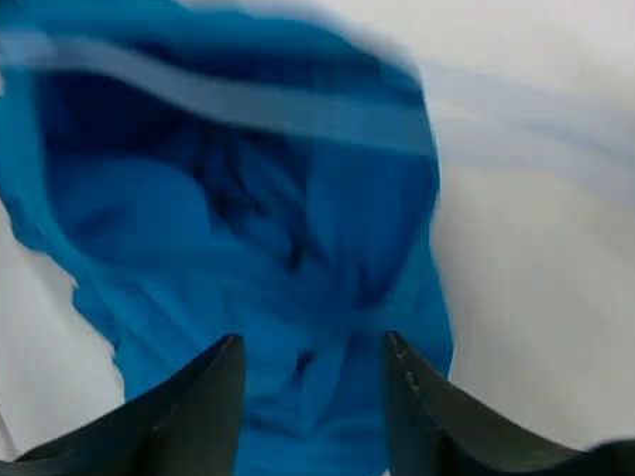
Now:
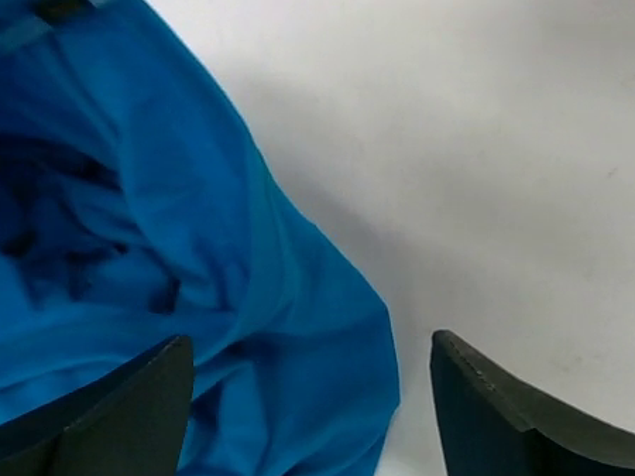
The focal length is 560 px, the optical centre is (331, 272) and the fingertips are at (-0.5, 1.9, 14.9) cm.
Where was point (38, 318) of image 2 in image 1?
[215, 244]
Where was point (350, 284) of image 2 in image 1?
[439, 315]
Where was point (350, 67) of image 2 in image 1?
[483, 151]
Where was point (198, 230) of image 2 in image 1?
[344, 232]
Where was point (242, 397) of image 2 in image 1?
[327, 366]
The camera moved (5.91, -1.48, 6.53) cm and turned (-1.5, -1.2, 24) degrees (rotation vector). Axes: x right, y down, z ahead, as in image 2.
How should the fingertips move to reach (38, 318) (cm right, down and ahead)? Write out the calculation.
Same point in image 1: (215, 244)
Lens distortion: small
Without the rotation = (215, 244) rotated by (1.5, 1.2, -24) degrees = (222, 277)
Disparity in x = 222 - 38 = 184 px
Pixels from centre = 222 - 331 = -109 px
Depth = (focal length * move right - pixels from centre * move ahead) / disparity = (560 * 5.91 - (-109) * 6.53) / 184 = (3309.6 - (-711.77)) / 184 = 4021.37 / 184 = 21.9 cm
Right of the camera = (x - centre x) * depth / focal length = (38 - 331) * 21.9 / 560 = -11.5 cm
Down from the camera = (y - centre y) * depth / focal length = (318 - 272) * 21.9 / 560 = 1.8 cm
Offset = (right, down, depth) - fingertips = (-11.5, 1.8, 21.9) - (-0.5, 1.9, 14.9) = (-11.0, -0.1, 7.0) cm
Would closing now pinch that exact spot? no
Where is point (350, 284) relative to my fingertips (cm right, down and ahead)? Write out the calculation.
Same point in image 1: (439, 315)
Lens distortion: small
Without the rotation = (439, 315) rotated by (1.5, 1.2, -24) degrees = (456, 251)
Disparity in x = 456 - 350 = 106 px
Pixels from centre = 456 - 331 = 125 px
Depth = (focal length * move right - pixels from centre * move ahead) / disparity = (560 * 5.91 - 125 * 6.53) / 106 = (3309.6 - 816.25) / 106 = 2493.35 / 106 = 23.5 cm
Right of the camera = (x - centre x) * depth / focal length = (350 - 331) * 23.5 / 560 = 0.8 cm
Down from the camera = (y - centre y) * depth / focal length = (284 - 272) * 23.5 / 560 = 0.5 cm
Offset = (right, down, depth) - fingertips = (0.8, 0.5, 23.5) - (-0.5, 1.9, 14.9) = (1.3, -1.4, 8.6) cm
Would closing now pinch that exact spot? no
